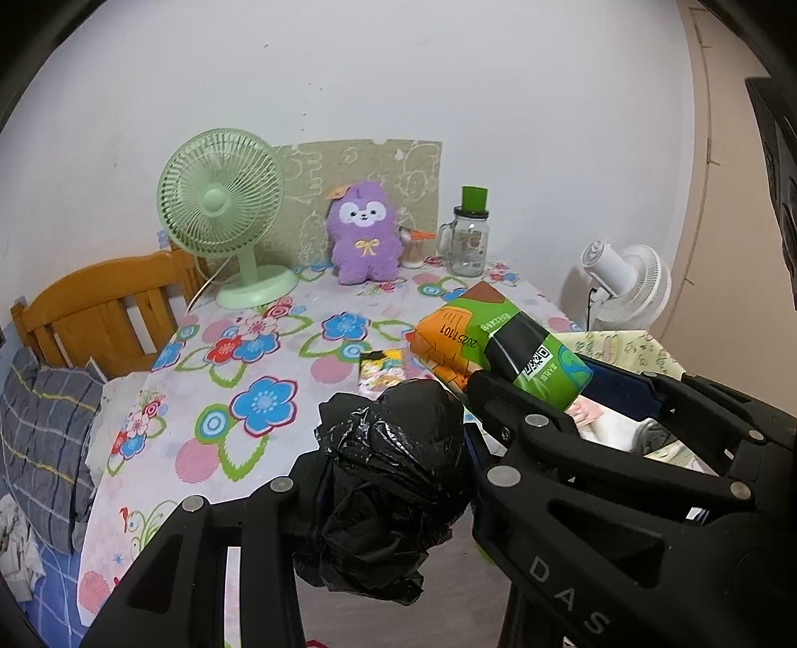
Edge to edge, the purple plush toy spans 133 mm.
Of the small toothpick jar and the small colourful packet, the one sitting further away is the small toothpick jar.
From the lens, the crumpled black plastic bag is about 77 mm away.
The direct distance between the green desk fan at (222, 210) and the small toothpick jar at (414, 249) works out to 392 mm.
